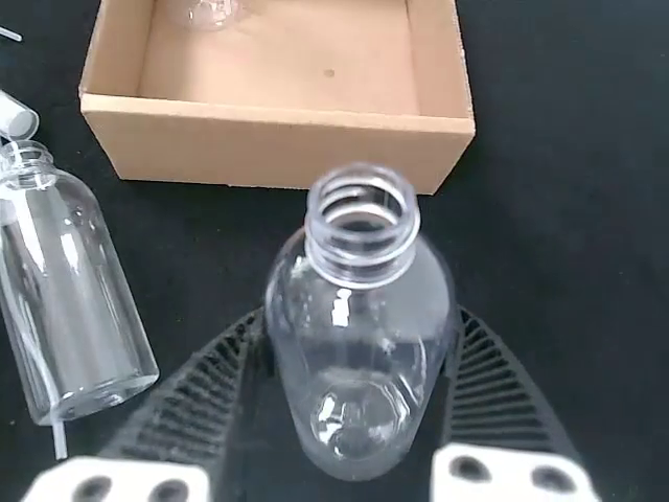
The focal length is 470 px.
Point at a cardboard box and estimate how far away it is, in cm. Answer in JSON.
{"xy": [271, 136], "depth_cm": 18.8}
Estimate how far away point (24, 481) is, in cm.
17.9
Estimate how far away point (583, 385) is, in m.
0.215
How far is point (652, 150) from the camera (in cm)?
26.5
